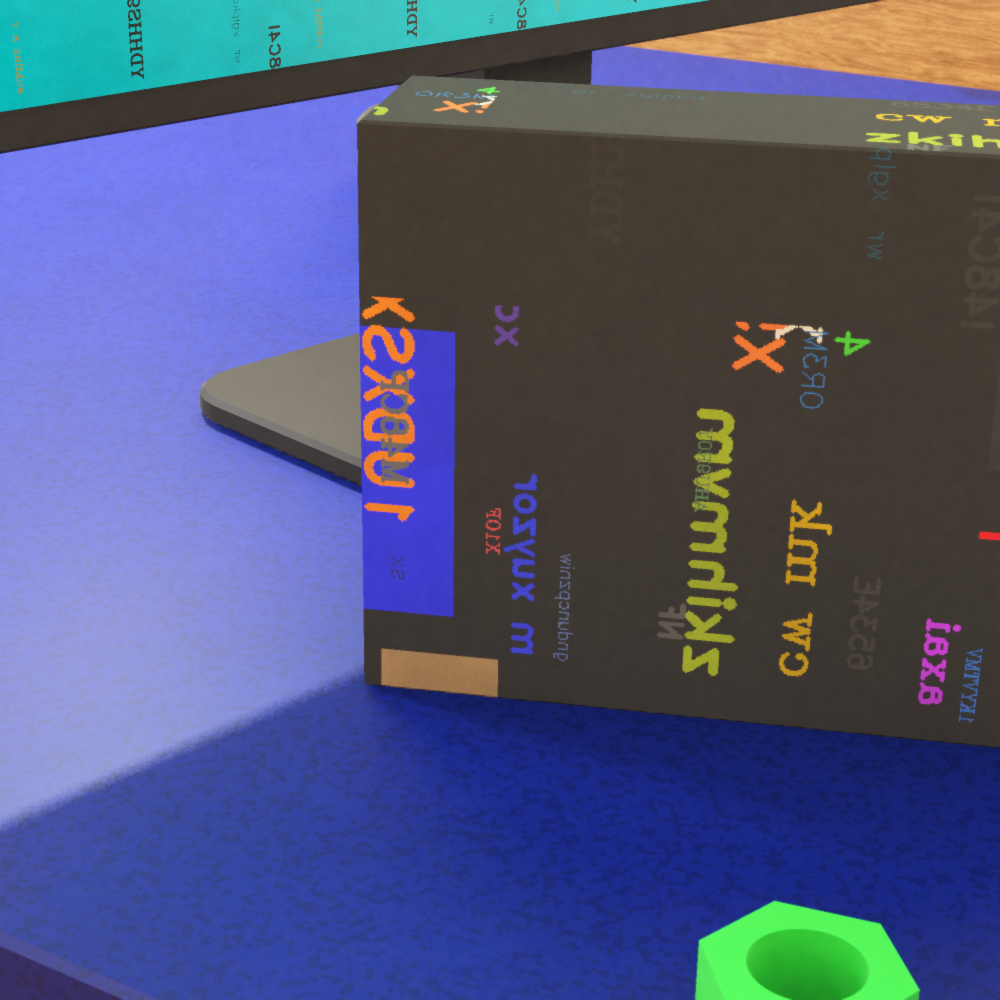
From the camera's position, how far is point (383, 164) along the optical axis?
0.48m

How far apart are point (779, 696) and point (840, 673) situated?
0.02 metres

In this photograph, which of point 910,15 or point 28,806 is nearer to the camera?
point 28,806

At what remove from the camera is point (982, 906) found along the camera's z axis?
449mm

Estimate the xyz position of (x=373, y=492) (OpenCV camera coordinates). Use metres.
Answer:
(-0.033, -0.002, 0.518)

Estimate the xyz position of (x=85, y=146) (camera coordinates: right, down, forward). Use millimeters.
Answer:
(-235, -200, 1123)

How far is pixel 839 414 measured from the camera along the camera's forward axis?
48.7 centimetres

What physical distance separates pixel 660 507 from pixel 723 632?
38 mm

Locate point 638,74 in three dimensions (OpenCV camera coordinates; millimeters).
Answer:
(94, -288, 1342)

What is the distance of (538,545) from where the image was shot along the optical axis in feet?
1.69

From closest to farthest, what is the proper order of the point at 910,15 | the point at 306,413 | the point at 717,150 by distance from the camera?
1. the point at 717,150
2. the point at 306,413
3. the point at 910,15

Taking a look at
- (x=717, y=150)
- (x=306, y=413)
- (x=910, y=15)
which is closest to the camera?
(x=717, y=150)

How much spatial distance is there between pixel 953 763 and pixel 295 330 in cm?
40.0

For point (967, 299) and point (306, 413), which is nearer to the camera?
point (967, 299)

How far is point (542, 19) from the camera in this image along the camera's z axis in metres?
0.69

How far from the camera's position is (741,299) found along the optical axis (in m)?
0.48

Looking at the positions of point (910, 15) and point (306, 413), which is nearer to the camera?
point (306, 413)

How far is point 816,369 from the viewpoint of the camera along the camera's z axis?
1.586ft

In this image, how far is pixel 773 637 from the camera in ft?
1.68

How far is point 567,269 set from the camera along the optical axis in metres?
0.48

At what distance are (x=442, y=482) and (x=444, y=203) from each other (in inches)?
2.91

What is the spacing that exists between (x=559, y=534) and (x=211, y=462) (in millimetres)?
211

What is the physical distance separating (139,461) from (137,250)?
267mm
